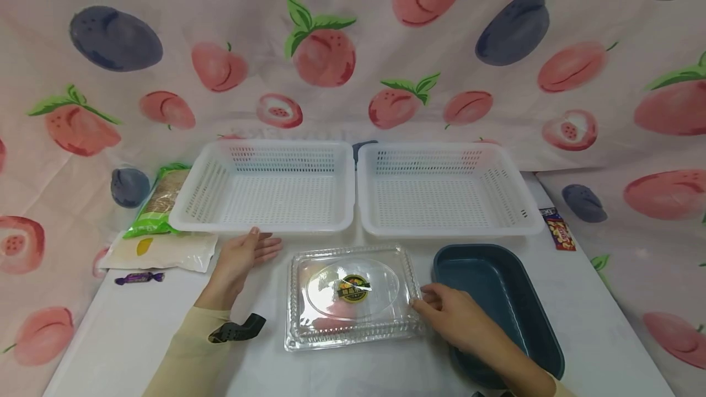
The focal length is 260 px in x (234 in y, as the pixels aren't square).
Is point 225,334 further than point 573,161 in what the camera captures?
No

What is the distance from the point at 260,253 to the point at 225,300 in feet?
0.371

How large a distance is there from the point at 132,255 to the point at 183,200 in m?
0.171

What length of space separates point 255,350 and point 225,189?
0.397 m

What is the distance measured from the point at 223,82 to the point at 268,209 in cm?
30.6

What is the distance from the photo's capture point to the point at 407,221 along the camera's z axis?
0.616 meters

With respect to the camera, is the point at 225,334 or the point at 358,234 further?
the point at 358,234

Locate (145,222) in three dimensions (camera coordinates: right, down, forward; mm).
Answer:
(-447, 56, 574)

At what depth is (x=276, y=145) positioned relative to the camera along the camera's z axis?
2.116 ft

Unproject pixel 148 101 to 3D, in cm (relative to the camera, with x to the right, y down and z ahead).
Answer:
(-39.1, -21.1, 51.0)

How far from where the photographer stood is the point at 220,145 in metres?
0.631

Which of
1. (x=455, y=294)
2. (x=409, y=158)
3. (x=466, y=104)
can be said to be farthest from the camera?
(x=409, y=158)

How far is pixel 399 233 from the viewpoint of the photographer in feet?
1.949

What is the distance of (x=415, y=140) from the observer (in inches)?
24.78

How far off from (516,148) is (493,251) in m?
0.305

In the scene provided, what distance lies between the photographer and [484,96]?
1.705 feet

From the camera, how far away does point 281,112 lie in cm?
55.9

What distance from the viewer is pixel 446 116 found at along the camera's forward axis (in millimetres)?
566

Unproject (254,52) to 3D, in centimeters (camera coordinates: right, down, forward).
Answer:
(-16.1, -27.1, 44.0)

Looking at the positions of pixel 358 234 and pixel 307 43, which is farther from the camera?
pixel 358 234

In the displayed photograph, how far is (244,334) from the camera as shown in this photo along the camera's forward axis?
1.300ft

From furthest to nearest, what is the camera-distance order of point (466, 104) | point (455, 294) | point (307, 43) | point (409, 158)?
point (409, 158) > point (466, 104) > point (307, 43) > point (455, 294)

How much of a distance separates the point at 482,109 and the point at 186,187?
64.2 cm
